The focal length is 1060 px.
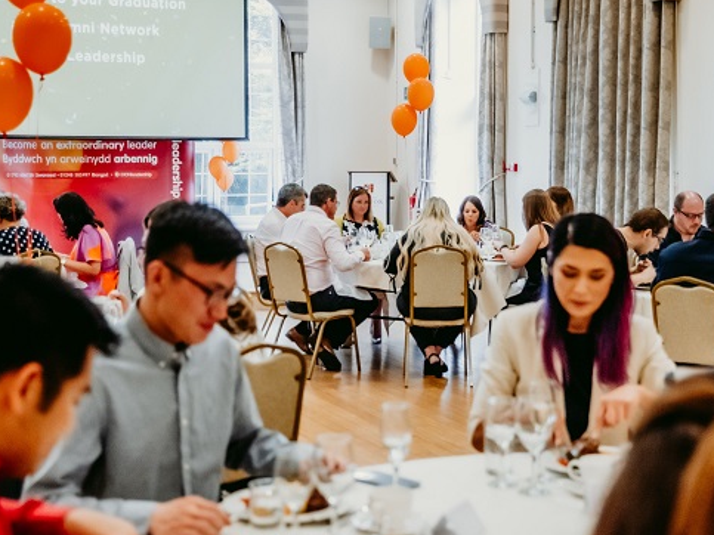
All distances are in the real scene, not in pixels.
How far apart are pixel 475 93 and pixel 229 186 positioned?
296cm

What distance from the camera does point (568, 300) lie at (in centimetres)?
278

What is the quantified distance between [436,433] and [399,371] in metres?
1.87

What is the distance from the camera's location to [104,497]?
2182mm

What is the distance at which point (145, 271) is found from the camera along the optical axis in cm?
226

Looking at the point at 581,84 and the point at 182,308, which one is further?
the point at 581,84

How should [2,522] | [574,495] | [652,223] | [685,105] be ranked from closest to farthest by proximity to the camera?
[2,522] → [574,495] → [652,223] → [685,105]

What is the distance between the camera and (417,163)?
1219 cm

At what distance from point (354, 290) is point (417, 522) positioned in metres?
5.96

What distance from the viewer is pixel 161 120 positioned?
10.5 m

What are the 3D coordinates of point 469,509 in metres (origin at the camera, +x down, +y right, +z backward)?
(0.44, 0.20, -1.91)

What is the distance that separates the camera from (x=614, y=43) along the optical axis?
9.12 m

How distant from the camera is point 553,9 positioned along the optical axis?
987cm

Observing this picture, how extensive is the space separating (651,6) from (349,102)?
183 inches

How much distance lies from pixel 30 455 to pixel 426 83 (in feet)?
28.7

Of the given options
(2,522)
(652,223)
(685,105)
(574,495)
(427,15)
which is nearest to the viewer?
(2,522)

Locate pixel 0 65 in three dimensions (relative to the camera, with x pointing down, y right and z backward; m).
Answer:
(-1.12, -1.98, -5.87)

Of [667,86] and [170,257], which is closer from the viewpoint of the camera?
[170,257]

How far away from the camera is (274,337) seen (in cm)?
890

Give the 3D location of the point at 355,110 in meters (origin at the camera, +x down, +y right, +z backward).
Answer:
(-1.87, -0.02, -12.65)

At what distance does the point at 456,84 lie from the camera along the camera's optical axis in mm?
11745

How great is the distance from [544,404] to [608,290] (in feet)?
2.57

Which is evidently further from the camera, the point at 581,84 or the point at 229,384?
the point at 581,84
